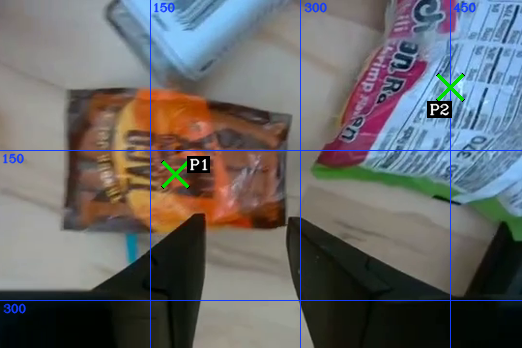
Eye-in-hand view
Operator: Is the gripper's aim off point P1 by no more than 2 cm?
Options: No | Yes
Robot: No
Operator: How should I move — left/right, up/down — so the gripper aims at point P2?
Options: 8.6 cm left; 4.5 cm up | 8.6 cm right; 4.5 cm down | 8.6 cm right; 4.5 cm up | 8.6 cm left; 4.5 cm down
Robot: 8.6 cm right; 4.5 cm up
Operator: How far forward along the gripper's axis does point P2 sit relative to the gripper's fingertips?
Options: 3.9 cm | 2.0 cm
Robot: 3.9 cm
